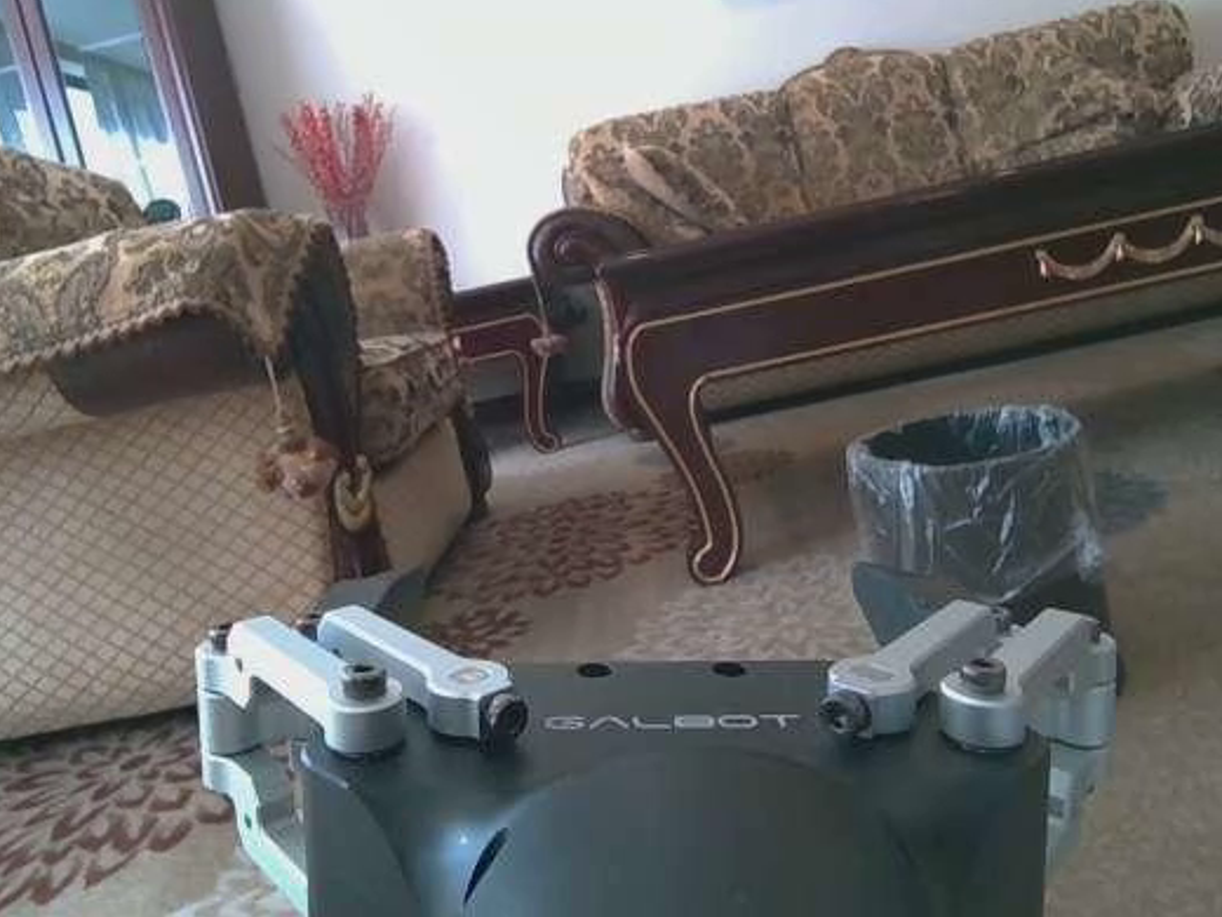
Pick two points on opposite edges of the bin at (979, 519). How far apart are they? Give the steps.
Actual span ≈ 21.8 cm
Endpoints: (858, 532), (1099, 507)
Apparent span = √((1099 − 858)² + (532 − 507)²) = 242 px
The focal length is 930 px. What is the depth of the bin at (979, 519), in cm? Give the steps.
Distance = focal length × actual span ÷ apparent span = 930 × 21.8 ÷ 242 = 83.8 cm
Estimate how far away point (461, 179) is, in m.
3.401
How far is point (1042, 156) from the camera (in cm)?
275.1
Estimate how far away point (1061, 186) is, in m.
1.288
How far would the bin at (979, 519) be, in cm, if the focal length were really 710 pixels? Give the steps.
Distance = focal length × actual span ÷ apparent span = 710 × 21.8 ÷ 242 = 64.0 cm
